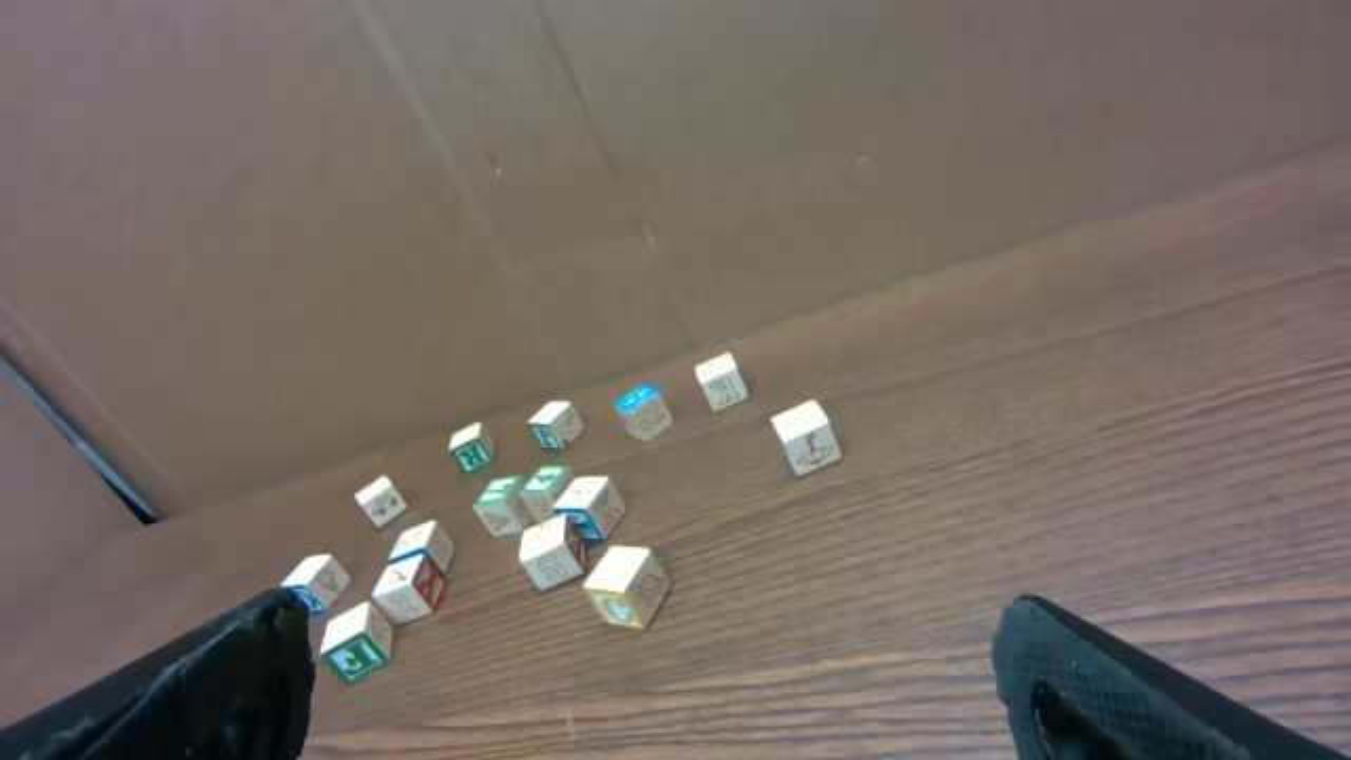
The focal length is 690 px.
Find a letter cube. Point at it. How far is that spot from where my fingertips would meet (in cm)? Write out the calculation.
Where the fingertips would meet: pixel (667, 628), depth ~ 9.5 cm
Letter cube: pixel (625, 587), depth ~ 35.3 cm
Forward = object depth - fingertip depth = 35.3 - 9.5 = 25.8 cm
Right of the fingertips ~ -2.2 cm
Down from the fingertips ~ 7.4 cm
Distance = sqrt(forward**2 + right**2 + down**2) = sqrt(25.8**2 + (-2.2)**2 + 7.4**2) = 26.9 cm
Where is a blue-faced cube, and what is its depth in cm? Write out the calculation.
Location: (587, 503)
Opposite edges: (570, 484), (615, 526)
Span in pixels = sqrt((615 - 570)**2 + (526 - 484)**2) = 62 px
True span ~ 4.1 cm
Distance = focal length * true span / span in pixels = 690 * 4.1 / 62 = 45.6 cm
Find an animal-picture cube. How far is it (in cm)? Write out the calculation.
Location: (552, 556)
Opposite edges: (539, 523), (565, 581)
Span in pixels = sqrt((565 - 539)**2 + (581 - 523)**2) = 64 px
True span ~ 3.9 cm
Distance = focal length * true span / span in pixels = 690 * 3.9 / 64 = 42.0 cm
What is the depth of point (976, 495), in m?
0.35
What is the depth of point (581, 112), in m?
0.57
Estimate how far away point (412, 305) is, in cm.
69.6
